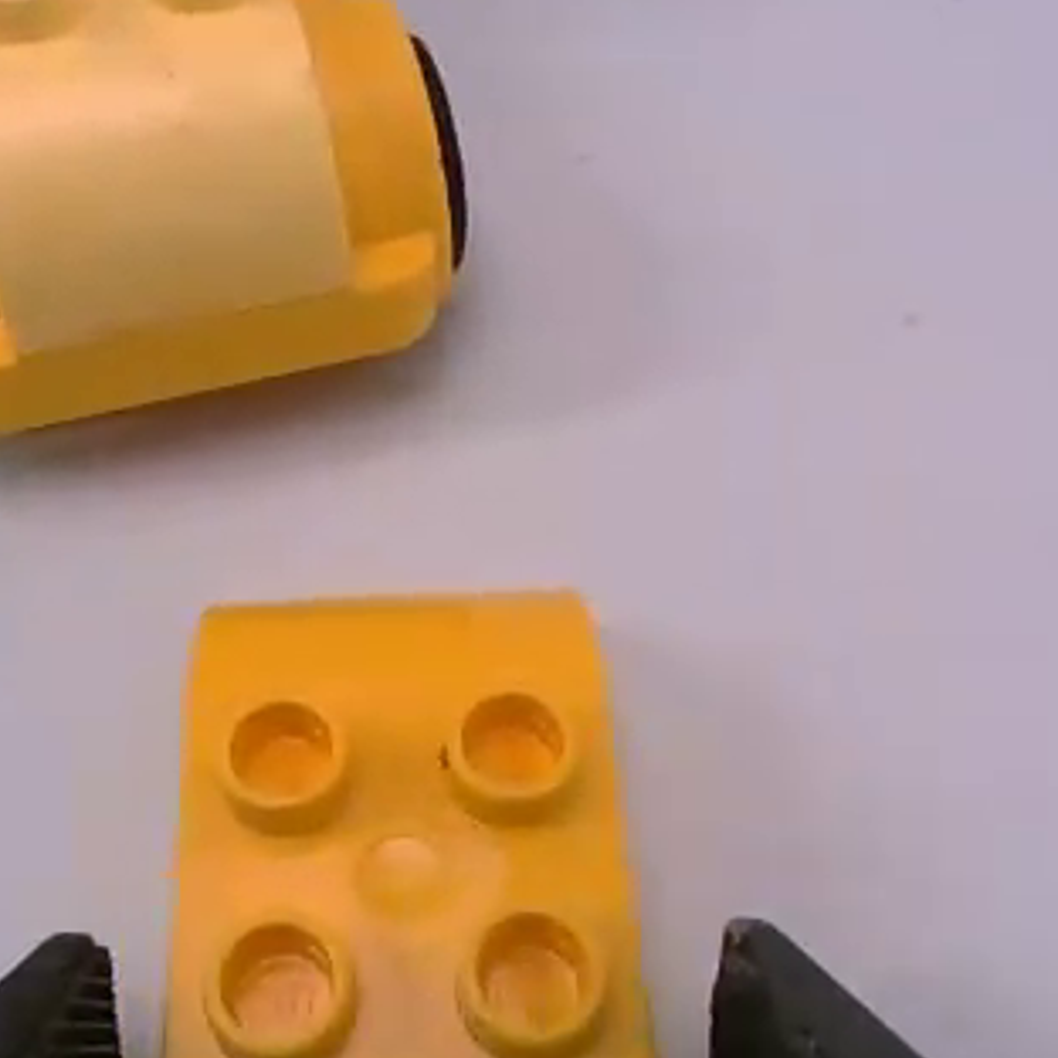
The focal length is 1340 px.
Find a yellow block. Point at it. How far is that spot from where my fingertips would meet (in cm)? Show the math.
Where the fingertips would meet: at (410, 1001), depth ≈ 9.5 cm
Yellow block: at (408, 1039), depth ≈ 8.5 cm
Forward = object depth - fingertip depth = 8.5 - 9.5 = -1.0 cm
Right of the fingertips ≈ 0.0 cm
Down from the fingertips ≈ -0.1 cm
Straight-line distance = √(forward² + right² + down²) = √((-1.0)² + 0.0² + (-0.1)²) = 1.0 cm
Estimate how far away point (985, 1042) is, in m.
0.10
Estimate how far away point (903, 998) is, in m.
0.11
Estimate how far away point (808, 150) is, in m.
0.17
